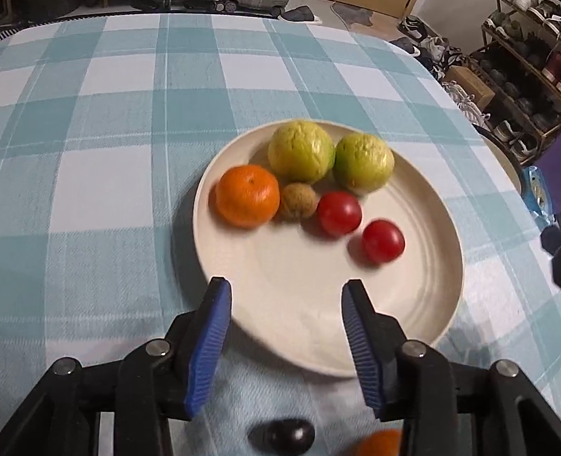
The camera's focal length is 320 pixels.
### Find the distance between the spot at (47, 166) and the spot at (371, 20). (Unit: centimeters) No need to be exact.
223 cm

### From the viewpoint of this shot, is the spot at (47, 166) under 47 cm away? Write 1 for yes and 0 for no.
1

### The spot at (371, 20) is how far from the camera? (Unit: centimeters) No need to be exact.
180 cm

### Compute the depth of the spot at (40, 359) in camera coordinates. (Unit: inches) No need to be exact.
5 in

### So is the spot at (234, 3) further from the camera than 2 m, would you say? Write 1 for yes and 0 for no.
0

